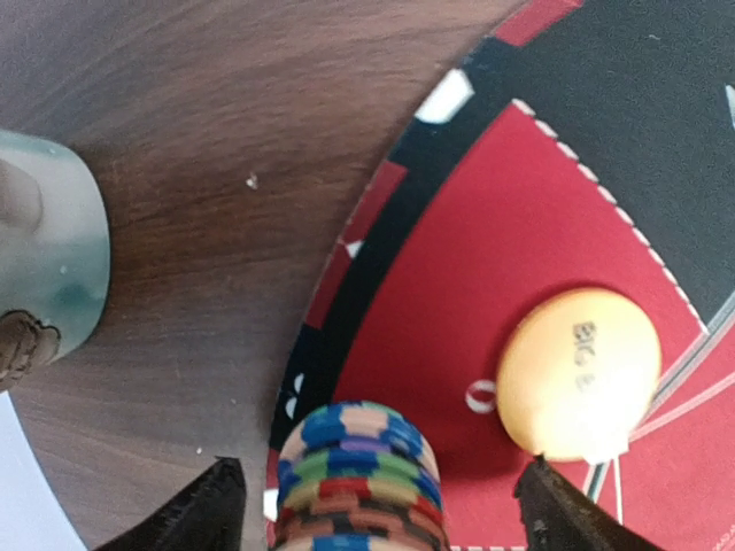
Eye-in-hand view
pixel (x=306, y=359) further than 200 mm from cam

No

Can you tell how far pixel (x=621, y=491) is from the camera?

Roughly 99 mm

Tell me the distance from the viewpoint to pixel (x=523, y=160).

Roughly 84 mm

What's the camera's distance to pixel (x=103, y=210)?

Roughly 96 mm

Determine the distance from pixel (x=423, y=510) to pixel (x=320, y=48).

Roughly 109 mm

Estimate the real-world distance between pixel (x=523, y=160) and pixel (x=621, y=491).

Roughly 110 mm

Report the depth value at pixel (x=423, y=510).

Roughly 69 mm

